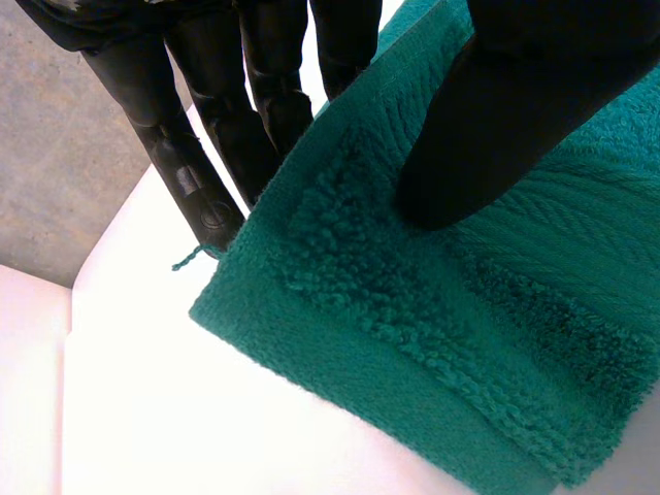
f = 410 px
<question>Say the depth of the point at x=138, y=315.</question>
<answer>approximately 15.8 inches</answer>
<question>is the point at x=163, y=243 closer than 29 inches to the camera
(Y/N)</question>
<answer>Y</answer>
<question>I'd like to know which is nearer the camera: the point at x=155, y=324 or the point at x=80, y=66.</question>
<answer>the point at x=155, y=324</answer>
